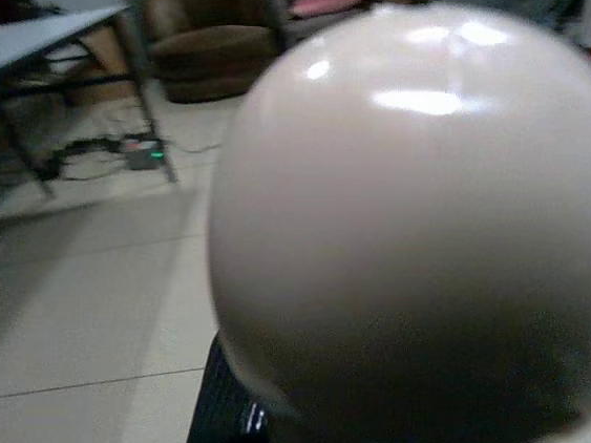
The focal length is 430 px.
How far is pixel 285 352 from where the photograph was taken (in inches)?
2.71

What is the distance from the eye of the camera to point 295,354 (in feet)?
0.222

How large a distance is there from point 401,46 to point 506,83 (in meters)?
0.017

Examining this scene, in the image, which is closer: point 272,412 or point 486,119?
point 486,119

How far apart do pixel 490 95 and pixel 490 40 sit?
0.047 ft

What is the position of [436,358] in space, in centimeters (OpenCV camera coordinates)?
(2.0, 2.0, 6.1)

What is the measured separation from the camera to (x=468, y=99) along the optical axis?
6.2 centimetres

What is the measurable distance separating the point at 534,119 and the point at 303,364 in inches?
2.01

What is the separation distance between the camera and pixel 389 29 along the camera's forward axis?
73 millimetres

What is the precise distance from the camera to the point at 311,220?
0.062 metres

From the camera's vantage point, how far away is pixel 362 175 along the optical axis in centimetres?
6.0

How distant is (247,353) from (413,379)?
0.029 meters

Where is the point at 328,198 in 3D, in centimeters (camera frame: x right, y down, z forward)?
(0.5, -0.3, 6.1)

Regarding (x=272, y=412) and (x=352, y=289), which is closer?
(x=352, y=289)

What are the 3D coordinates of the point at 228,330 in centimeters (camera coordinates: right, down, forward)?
(-1.2, 2.0, 7.8)

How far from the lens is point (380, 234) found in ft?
0.192

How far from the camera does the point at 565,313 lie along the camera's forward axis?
0.061 m

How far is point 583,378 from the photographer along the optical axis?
68 millimetres
